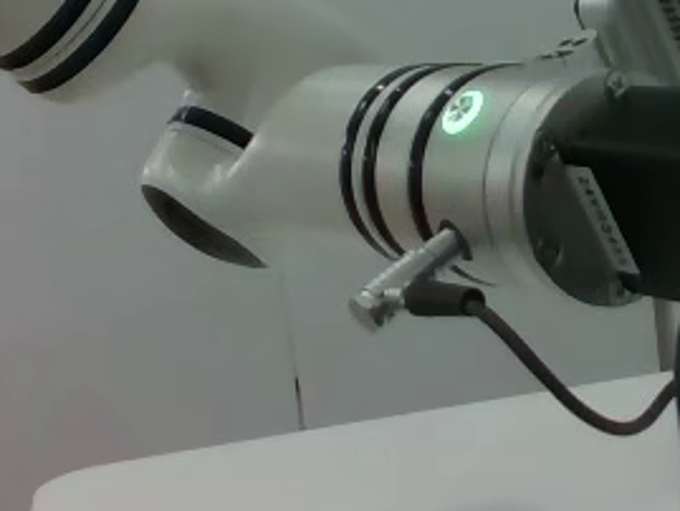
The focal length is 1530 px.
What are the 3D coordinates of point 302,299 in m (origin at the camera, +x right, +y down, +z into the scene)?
(-0.037, 0.043, 1.501)

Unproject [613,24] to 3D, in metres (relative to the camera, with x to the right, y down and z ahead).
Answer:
(0.077, -0.065, 0.425)

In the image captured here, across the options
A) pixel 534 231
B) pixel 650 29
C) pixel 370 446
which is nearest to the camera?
pixel 534 231

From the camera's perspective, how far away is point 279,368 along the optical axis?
4.971 feet

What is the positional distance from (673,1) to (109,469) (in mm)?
371

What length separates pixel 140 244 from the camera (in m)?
1.492

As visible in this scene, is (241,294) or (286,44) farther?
(241,294)

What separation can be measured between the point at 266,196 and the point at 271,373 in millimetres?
1078

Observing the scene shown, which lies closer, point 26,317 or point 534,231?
point 534,231

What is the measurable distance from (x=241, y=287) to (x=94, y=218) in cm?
15.3

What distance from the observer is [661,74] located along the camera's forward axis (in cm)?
43.4

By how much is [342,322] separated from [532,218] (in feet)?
3.799

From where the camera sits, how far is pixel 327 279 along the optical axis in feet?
4.912

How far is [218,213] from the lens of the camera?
0.473m

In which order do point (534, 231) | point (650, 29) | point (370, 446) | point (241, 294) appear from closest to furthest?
point (534, 231), point (650, 29), point (370, 446), point (241, 294)

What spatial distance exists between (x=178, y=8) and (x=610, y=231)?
163 mm

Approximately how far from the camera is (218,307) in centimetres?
150.4

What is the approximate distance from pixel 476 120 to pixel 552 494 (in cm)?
26.5

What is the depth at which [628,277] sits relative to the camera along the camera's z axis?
1.189ft

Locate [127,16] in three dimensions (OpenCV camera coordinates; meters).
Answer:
(-0.061, -0.069, 0.448)

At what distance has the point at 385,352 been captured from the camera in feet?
4.955

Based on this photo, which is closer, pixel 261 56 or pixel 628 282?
pixel 628 282

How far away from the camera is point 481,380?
1.514 m
